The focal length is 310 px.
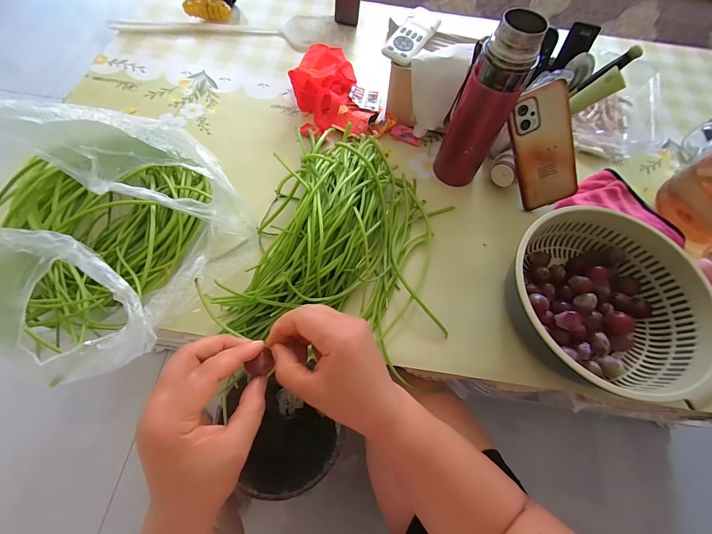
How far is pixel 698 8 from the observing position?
1.014m

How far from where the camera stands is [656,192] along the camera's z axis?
509 mm

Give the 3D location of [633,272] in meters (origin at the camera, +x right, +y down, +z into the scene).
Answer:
(0.385, 0.008, 0.431)

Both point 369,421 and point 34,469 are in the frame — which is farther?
point 34,469

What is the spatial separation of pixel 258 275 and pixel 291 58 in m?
0.479

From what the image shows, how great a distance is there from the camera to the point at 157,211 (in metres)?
0.396

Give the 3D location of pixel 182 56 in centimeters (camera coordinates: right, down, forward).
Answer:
(-33.3, -40.5, 59.6)

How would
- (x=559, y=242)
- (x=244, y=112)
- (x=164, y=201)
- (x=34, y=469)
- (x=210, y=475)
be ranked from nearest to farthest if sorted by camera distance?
1. (x=210, y=475)
2. (x=164, y=201)
3. (x=559, y=242)
4. (x=244, y=112)
5. (x=34, y=469)

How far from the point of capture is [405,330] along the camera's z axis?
39.8 centimetres

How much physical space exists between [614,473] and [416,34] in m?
1.577

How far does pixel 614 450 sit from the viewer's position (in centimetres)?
112.9

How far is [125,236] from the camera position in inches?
15.60

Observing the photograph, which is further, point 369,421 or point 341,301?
point 341,301

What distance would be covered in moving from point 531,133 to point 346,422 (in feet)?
1.434

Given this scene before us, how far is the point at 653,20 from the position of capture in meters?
1.030

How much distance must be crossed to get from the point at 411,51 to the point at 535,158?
0.239 m

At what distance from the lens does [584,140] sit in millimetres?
541

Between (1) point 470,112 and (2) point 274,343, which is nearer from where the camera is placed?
(2) point 274,343

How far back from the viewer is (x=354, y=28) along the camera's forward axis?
0.672 m

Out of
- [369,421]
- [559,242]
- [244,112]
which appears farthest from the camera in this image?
[244,112]

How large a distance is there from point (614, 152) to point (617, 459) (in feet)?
3.854

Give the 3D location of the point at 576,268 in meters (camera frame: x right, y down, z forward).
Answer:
(0.304, 0.002, 0.428)

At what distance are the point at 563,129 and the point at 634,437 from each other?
1117mm
